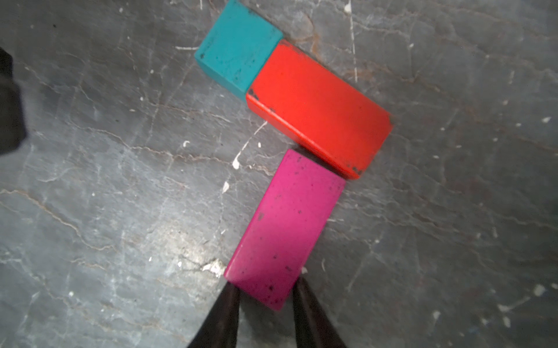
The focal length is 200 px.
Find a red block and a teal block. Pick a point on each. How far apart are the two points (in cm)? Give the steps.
Red block: at (299, 97), depth ~ 8.3 cm
Teal block: at (239, 44), depth ~ 8.5 cm
Difference across the image ~ 3.4 cm
Depth difference = 8.5 - 8.3 = 0.2 cm
Straight-line distance = sqrt(difference across the image**2 + depth difference**2) = sqrt(3.4**2 + 0.2**2) = 3.4 cm
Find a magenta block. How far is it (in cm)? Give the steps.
Pixel: (305, 189)
Opposite edges: (250, 295), (317, 164)
Size in the image = sqrt((317 - 250)**2 + (295 - 164)**2) = 147 px
Physical size ~ 5.9 cm
Depth = focal length * physical size / size in the image = 200 * 5.9 / 147 = 8.0 cm
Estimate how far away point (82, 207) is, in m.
0.10
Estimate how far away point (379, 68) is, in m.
0.10
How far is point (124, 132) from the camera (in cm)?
10.4
